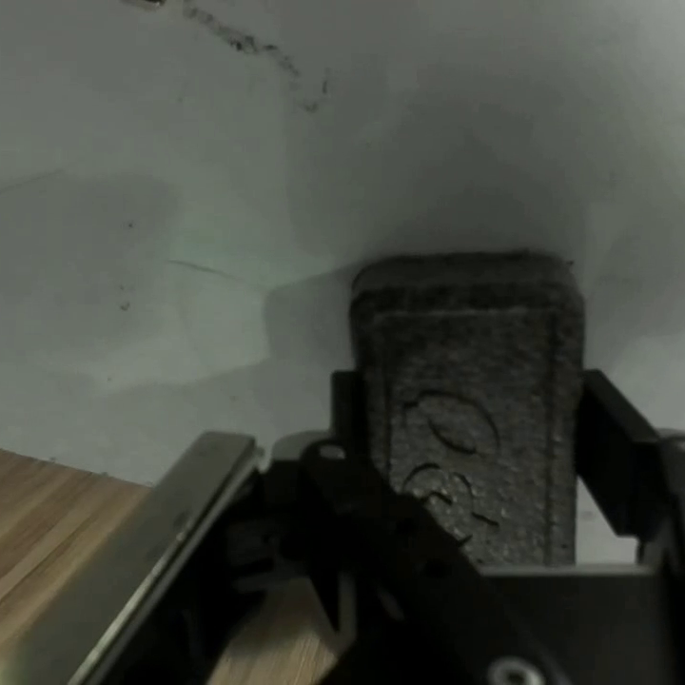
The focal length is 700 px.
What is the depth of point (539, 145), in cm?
15.8
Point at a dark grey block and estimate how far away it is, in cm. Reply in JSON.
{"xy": [467, 320], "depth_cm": 14.3}
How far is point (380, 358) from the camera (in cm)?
14.7
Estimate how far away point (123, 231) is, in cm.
18.2
